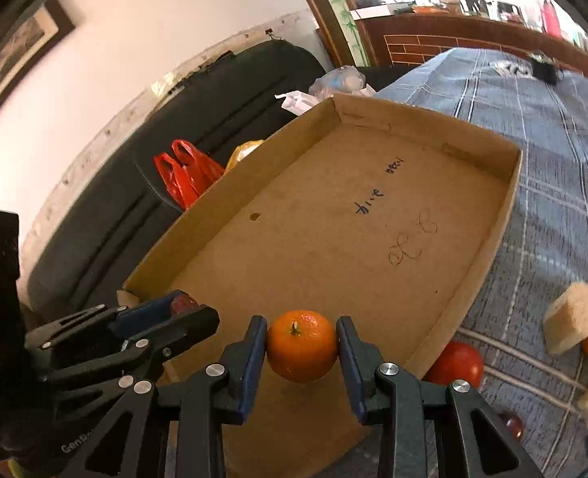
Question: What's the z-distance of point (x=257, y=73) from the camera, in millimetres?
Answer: 957 mm

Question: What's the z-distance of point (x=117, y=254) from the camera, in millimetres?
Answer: 802 mm

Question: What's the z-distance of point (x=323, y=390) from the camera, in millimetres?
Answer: 117 mm

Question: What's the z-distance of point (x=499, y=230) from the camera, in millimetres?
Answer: 100 mm

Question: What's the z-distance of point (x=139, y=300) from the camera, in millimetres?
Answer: 198 mm

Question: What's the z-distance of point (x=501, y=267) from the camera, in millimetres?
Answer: 117 mm

